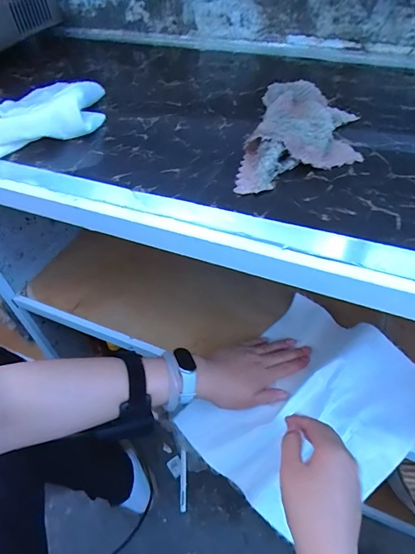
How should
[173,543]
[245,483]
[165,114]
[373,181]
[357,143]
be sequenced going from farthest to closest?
[173,543] → [245,483] → [165,114] → [357,143] → [373,181]

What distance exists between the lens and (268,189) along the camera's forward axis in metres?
0.299

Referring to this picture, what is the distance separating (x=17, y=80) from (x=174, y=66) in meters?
0.209

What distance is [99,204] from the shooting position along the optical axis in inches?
11.57

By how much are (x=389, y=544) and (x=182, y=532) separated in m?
0.403

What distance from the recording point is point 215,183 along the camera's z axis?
31.3 centimetres

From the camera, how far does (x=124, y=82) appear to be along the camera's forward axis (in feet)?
1.494

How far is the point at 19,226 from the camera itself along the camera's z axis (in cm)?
57.8

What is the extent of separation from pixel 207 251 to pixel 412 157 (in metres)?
0.205

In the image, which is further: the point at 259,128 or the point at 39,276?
the point at 39,276

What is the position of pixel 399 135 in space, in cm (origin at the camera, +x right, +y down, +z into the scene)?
(18.4, -13.5, 35.1)

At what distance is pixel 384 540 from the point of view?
2.307 ft

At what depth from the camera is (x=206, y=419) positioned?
1.604 feet

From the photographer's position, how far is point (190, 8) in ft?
1.702

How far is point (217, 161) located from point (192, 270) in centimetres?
29.5

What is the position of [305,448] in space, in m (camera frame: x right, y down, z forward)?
(0.092, 0.160, 0.341)

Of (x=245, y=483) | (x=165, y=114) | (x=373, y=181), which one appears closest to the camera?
(x=373, y=181)

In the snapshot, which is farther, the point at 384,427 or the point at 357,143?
the point at 384,427

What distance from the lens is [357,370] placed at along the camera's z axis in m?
0.506

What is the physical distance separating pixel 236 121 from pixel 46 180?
19.4 centimetres

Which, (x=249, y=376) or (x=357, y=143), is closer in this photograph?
(x=357, y=143)

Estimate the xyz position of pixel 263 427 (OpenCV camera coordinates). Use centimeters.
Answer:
(7.2, 19.1, 46.6)

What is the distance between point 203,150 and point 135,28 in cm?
36.8
